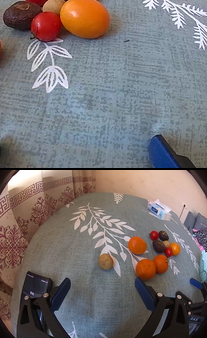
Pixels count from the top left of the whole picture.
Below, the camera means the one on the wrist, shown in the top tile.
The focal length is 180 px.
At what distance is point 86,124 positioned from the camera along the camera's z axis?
0.12 m

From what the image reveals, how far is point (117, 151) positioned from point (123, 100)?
0.121 feet

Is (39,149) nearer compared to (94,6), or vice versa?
(39,149)

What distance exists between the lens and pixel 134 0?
20.5 centimetres

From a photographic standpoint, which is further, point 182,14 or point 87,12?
point 182,14

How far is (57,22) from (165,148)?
0.424 feet

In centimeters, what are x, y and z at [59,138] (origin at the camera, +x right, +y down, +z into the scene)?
(-2.7, 3.4, 10.9)

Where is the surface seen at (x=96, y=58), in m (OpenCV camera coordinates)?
(-0.006, -0.021, 0.150)

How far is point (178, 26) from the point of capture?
0.18m

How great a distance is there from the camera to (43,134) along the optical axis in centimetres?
11.0

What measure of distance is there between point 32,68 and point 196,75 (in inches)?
5.51

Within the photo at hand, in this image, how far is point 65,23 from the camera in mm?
150

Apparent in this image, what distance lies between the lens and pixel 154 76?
143mm

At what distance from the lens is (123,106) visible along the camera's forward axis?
12.7 centimetres

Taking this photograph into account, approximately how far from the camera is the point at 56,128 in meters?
0.11

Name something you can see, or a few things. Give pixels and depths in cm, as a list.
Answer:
- yellow-orange fruit [84, 18]: 14.4 cm
- leaf-print tablecloth [89, 100]: 12.7 cm

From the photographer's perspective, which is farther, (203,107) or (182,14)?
(182,14)

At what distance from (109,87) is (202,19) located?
0.16m
